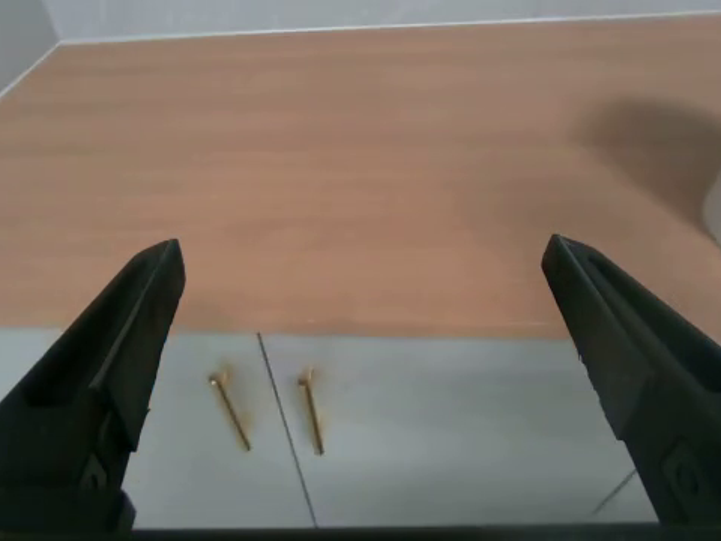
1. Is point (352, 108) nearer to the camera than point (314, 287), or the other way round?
point (314, 287)
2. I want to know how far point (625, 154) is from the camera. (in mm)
about 512 millimetres
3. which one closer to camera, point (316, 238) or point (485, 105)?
point (316, 238)
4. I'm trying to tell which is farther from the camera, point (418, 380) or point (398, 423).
point (398, 423)
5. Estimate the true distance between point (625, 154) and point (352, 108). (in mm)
about 303 millimetres
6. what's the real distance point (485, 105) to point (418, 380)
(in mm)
about 347 millimetres
